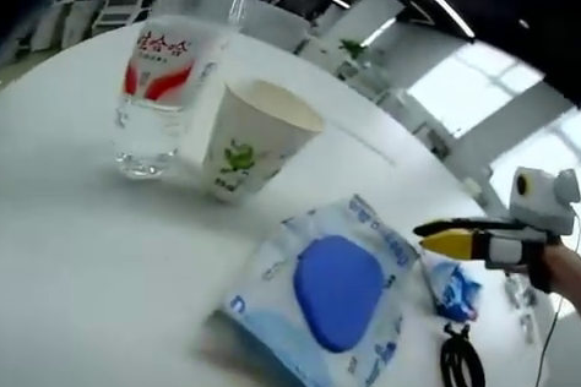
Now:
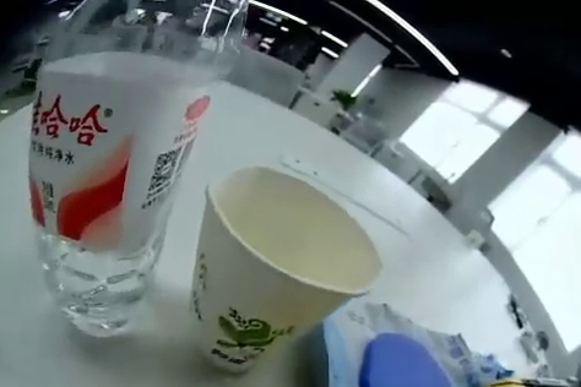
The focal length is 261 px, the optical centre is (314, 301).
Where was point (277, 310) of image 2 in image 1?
[260, 139]
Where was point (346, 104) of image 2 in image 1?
[354, 53]
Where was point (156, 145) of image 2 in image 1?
[206, 59]
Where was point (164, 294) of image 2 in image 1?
[185, 161]
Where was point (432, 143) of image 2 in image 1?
[440, 98]
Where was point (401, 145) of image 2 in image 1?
[408, 96]
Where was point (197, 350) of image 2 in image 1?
[205, 187]
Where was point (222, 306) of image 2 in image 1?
[227, 141]
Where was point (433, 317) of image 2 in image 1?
[402, 221]
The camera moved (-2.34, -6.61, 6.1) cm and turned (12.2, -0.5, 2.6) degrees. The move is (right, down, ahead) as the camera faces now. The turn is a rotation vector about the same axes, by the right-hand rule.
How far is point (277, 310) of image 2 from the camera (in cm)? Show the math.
Same point in image 1: (260, 139)
Lens distortion: too large to triangulate
Estimated depth ≈ 8.0 cm
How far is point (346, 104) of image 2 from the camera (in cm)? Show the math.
Same point in image 1: (354, 53)
Lens distortion: too large to triangulate
Estimated depth ≈ 263.7 cm
